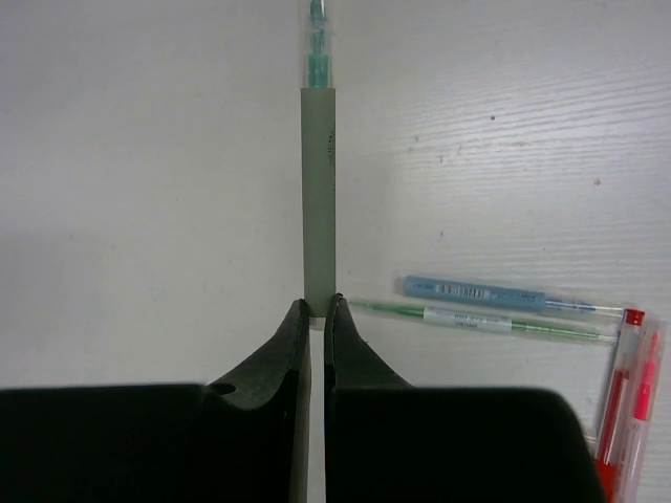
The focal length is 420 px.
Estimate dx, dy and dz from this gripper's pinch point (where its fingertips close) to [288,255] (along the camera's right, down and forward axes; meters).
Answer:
(-0.026, -0.019, 0.118)

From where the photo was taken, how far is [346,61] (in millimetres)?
256

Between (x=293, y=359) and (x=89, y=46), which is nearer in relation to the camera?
(x=293, y=359)

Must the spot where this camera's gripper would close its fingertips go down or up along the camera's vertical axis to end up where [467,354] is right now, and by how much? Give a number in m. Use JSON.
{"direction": "down", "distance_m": 0.039}

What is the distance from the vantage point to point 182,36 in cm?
28.5

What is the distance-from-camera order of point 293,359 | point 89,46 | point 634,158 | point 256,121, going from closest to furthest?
1. point 293,359
2. point 634,158
3. point 256,121
4. point 89,46

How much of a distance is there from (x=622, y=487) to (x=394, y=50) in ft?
0.895

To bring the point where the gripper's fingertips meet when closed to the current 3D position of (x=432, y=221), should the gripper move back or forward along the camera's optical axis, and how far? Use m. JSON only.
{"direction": "forward", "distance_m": 0.095}

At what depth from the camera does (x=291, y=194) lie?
26.6 cm

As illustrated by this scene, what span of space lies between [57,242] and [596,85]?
0.376m

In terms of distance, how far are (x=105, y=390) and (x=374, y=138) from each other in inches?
9.34

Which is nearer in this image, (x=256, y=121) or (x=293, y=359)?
(x=293, y=359)

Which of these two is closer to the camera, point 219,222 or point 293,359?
point 293,359

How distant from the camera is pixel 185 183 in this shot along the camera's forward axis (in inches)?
11.25

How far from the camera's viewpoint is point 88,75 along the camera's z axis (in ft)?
1.003

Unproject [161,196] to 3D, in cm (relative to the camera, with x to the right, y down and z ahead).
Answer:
(-12.4, -4.1, 29.1)

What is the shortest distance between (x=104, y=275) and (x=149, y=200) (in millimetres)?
67

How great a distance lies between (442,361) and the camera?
0.800ft

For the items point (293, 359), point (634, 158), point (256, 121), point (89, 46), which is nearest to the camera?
point (293, 359)

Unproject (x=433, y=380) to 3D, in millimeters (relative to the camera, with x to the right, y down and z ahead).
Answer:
(57, 75, 245)

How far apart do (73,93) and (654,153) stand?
1.260 feet

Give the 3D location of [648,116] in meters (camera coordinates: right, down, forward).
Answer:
(0.164, -0.073, 0.216)

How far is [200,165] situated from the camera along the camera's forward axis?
283 millimetres

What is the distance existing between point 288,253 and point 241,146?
3.09 inches

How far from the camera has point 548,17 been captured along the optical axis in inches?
8.96

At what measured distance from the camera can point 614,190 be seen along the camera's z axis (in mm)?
220

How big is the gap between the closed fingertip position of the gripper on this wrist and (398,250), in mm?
111
